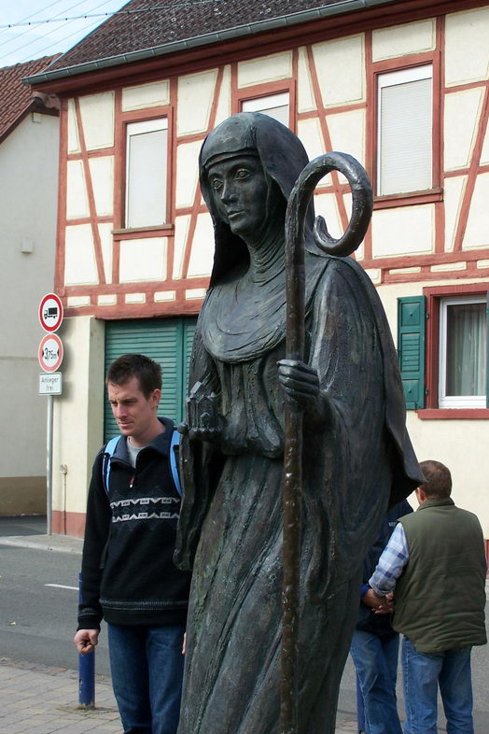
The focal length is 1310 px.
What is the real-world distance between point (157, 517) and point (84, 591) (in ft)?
1.61

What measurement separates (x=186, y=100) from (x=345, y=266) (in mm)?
16295

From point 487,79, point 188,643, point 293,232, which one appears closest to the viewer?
point 293,232

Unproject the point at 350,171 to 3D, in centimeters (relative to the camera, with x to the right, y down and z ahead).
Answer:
(25, -46, 313)

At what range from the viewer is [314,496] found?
3.55 meters

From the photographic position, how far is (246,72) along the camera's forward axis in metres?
18.8

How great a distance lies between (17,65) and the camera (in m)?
30.5

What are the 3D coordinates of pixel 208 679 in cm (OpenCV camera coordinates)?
(-10, 89, 374)

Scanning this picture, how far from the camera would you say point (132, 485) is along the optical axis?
16.1ft

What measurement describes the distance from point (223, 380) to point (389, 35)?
14.0 metres

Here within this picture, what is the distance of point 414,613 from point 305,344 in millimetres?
2905

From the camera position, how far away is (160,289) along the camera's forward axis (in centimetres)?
1980

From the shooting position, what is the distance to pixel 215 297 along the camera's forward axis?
13.5 ft

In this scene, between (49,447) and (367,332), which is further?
(49,447)

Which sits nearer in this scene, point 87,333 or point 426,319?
point 426,319

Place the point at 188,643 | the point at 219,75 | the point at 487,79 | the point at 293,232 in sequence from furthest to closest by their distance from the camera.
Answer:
1. the point at 219,75
2. the point at 487,79
3. the point at 188,643
4. the point at 293,232

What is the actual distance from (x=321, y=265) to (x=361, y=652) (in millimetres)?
3243

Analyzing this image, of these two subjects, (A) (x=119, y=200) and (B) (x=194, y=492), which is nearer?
(B) (x=194, y=492)

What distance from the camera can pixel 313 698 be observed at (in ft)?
11.9

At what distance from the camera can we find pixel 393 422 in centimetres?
379

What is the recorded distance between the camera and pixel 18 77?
96.6 ft

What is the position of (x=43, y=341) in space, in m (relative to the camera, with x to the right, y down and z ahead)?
(-3.05, -0.39, 19.96)

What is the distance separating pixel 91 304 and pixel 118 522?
16.1 metres
